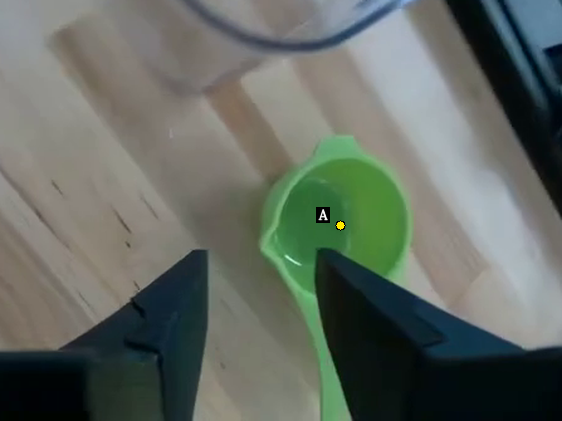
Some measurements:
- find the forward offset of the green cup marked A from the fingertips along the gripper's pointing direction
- 9.5cm
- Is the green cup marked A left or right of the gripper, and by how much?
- 4.7cm to the right
